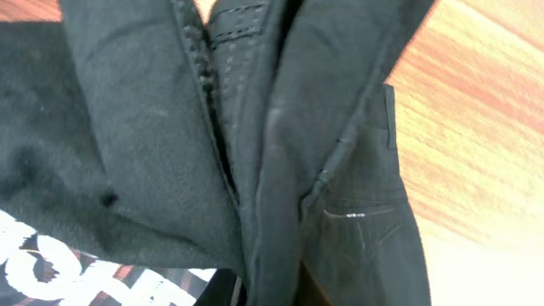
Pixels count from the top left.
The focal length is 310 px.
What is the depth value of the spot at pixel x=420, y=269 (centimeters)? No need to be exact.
27 centimeters
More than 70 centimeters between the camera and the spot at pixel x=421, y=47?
nope
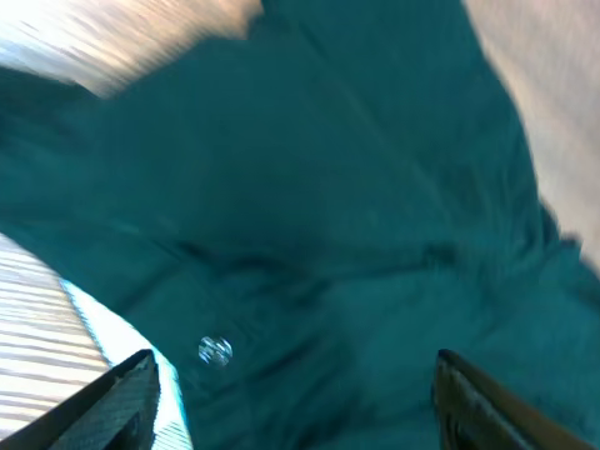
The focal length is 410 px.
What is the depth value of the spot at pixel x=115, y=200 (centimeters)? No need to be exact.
19 centimeters
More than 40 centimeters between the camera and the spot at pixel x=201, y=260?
nope
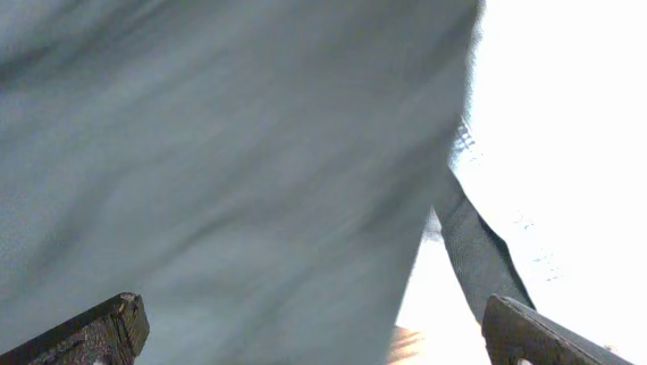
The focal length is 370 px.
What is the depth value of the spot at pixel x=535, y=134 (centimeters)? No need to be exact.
21 centimeters
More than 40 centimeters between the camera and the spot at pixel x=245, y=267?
nope
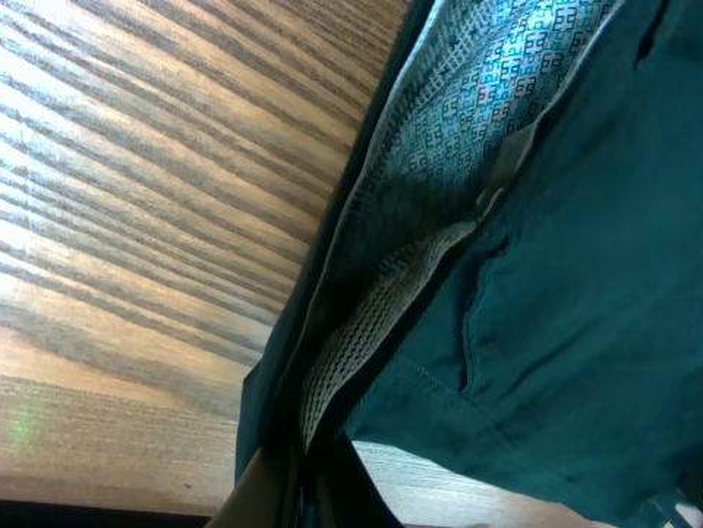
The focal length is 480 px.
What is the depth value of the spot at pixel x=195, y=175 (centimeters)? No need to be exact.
14 centimeters
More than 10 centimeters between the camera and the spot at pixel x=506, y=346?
yep
